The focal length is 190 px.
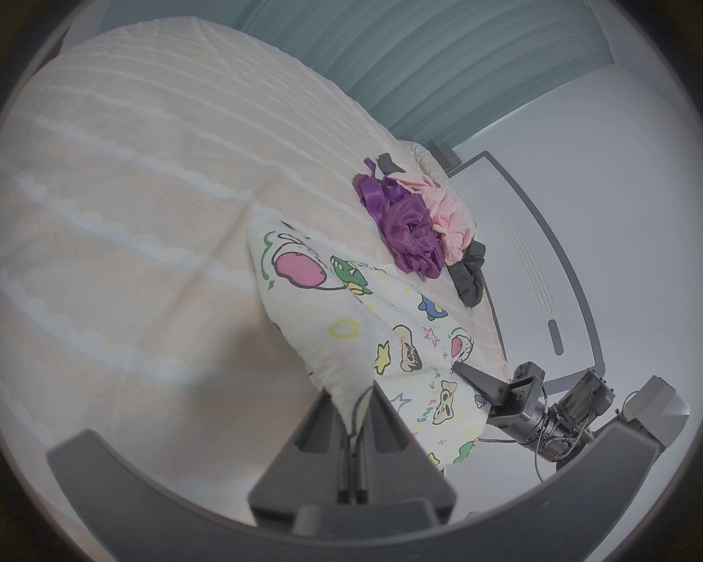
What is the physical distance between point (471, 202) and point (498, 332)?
0.795 meters

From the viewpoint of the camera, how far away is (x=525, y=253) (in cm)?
72.6

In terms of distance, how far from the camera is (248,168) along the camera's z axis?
6.98 inches

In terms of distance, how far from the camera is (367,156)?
451 millimetres

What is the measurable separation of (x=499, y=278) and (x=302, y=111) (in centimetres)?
104.2

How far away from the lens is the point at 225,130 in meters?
0.171

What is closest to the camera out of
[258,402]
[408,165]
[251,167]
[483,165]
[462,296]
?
[258,402]

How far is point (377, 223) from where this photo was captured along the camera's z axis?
319 mm

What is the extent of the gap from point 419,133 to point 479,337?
5.144 feet

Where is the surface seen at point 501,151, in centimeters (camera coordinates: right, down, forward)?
(104.1, -89.9, 93.2)

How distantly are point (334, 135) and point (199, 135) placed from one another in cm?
30.9

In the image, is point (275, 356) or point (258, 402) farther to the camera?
point (275, 356)

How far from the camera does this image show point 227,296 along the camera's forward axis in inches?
4.88

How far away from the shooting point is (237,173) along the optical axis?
0.542 ft

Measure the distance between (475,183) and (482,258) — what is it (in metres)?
0.926

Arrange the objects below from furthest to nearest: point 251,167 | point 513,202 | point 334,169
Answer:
point 513,202 > point 334,169 > point 251,167

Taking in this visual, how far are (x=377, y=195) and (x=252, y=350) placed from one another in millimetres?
300

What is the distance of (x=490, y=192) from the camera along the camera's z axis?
0.939 meters

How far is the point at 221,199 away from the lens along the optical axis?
145 millimetres

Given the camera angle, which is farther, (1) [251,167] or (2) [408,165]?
(2) [408,165]

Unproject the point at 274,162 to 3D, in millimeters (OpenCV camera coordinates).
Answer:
(-96, -151, 208)

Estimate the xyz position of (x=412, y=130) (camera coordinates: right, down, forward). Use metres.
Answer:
(0.494, -1.205, 1.232)

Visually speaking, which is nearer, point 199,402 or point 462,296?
point 199,402
